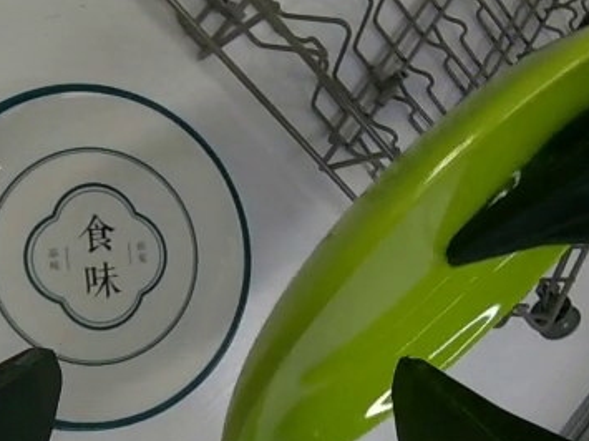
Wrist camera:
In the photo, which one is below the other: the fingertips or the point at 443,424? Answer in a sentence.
The point at 443,424 appears below the fingertips in the photo.
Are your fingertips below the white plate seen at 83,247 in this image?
Yes.
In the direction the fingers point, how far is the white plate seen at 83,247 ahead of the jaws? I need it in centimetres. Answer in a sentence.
Counting only the direction the gripper points, the white plate seen at 83,247 is ahead of the jaw tips by 16.0 centimetres.
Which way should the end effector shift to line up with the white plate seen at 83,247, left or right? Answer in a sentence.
The lateral correction needed for the white plate seen at 83,247 is to the left.
